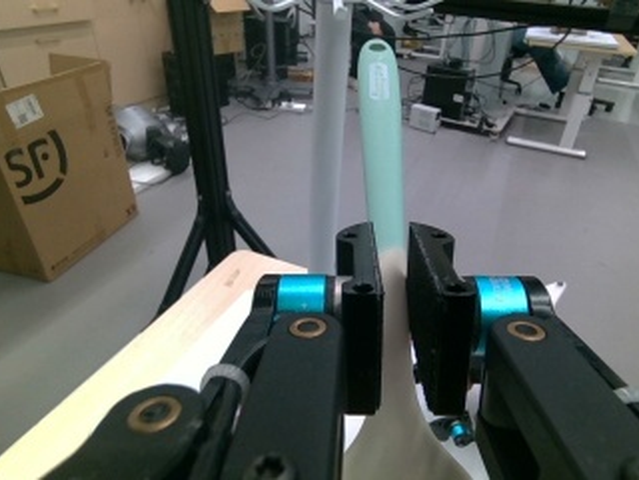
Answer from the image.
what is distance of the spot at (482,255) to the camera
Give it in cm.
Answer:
~173.1 cm
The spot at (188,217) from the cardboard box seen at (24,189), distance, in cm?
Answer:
~67.2 cm
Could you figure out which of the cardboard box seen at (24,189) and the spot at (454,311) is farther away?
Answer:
the cardboard box seen at (24,189)
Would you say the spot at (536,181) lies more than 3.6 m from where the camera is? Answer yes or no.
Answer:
no
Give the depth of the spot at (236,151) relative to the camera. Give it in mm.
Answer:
~2636 mm
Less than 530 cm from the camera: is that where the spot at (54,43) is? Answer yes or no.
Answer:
yes
